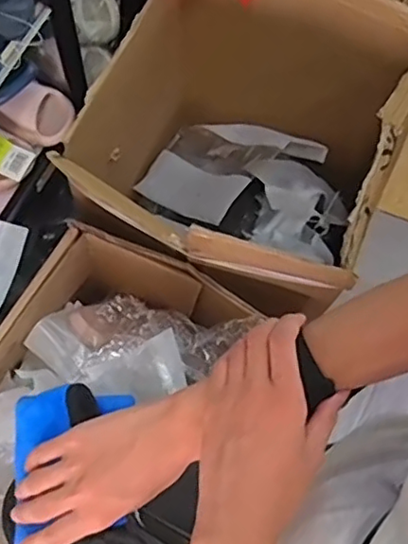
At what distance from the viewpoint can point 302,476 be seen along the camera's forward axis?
43.2 centimetres

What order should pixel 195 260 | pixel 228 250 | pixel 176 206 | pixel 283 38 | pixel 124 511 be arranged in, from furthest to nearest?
1. pixel 176 206
2. pixel 283 38
3. pixel 195 260
4. pixel 228 250
5. pixel 124 511

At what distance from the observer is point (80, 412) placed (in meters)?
0.528

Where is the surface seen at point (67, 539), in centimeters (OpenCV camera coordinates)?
(-10.9, 21.3, 48.6)

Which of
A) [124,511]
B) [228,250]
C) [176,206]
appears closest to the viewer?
[124,511]

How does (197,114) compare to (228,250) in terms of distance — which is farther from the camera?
(197,114)

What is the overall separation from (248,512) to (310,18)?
2.958 feet

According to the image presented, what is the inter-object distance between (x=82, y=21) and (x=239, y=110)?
0.421 meters

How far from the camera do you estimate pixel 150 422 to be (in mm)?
476

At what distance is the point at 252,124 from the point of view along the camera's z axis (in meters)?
1.354

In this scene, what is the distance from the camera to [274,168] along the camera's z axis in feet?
4.085

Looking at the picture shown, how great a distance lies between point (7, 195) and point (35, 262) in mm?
326

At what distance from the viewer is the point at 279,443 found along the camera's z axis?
1.397 feet

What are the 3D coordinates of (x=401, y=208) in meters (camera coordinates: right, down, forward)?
(0.619, -0.201, 1.879)

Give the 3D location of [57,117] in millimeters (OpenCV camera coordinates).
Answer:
(-258, -272, 1034)

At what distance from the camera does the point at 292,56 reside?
1.148 meters

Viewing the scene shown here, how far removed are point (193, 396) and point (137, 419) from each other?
1.92 inches

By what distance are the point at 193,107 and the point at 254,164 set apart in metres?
0.229

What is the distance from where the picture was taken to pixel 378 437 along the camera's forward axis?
58.2 centimetres

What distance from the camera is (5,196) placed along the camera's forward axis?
3.171 feet

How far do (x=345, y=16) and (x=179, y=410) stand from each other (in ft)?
2.674

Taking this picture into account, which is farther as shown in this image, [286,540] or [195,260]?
[195,260]

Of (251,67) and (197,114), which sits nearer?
(251,67)
